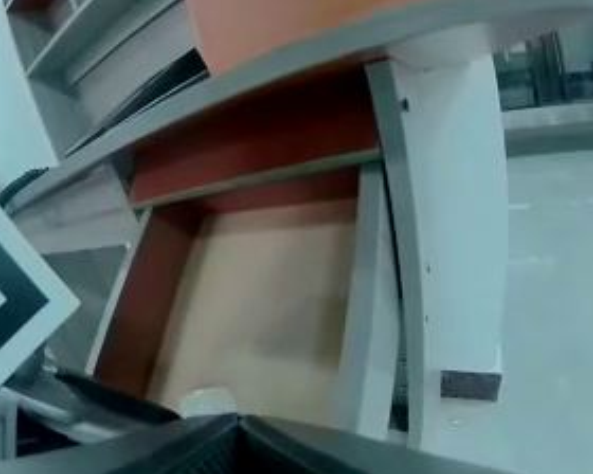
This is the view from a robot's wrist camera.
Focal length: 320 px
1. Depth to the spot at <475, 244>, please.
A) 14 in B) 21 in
B
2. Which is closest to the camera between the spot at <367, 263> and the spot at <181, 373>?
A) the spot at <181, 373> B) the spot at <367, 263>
B
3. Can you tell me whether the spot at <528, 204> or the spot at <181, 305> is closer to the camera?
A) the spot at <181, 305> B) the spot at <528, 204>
A
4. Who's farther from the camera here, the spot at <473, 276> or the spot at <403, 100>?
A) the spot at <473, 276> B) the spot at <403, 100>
A
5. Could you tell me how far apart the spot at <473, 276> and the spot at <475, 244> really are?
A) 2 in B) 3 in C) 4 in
B
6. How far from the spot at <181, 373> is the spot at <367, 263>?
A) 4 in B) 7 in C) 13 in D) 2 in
B
